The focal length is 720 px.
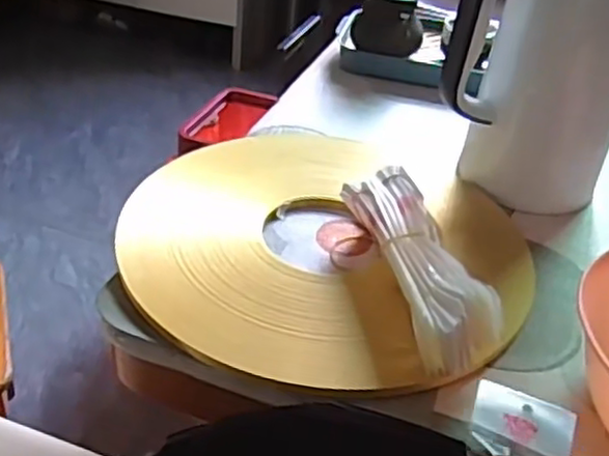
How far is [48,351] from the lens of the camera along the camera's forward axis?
4.150 feet

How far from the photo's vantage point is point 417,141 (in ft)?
2.846

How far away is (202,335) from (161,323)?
3.6 centimetres

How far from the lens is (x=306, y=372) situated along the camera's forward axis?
1.790 feet

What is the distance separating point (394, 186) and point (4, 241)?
1.110m

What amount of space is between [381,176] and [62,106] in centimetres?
167.9

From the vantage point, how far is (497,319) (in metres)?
0.546

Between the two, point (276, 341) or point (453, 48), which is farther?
point (453, 48)

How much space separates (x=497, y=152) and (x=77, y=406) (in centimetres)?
78.8

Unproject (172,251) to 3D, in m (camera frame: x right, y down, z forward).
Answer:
(-0.119, 0.021, 0.643)

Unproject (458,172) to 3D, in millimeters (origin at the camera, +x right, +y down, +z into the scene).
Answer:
(173, -63, 820)

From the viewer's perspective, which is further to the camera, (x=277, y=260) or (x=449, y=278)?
(x=277, y=260)

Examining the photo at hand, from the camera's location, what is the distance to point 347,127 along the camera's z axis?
895 mm

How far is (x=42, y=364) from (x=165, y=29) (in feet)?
4.872

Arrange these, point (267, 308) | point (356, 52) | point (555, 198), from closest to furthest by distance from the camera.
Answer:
point (267, 308) → point (555, 198) → point (356, 52)

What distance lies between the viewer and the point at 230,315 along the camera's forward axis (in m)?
0.590

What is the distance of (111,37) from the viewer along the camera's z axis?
8.275ft

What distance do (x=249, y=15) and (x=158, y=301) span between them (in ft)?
5.999

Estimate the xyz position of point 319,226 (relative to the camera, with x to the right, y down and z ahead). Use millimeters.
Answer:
(14, -2, 717)

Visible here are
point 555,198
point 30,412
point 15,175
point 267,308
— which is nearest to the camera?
point 267,308

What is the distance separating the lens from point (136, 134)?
1981mm

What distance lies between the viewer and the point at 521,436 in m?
0.360

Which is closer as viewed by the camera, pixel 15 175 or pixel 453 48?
pixel 453 48
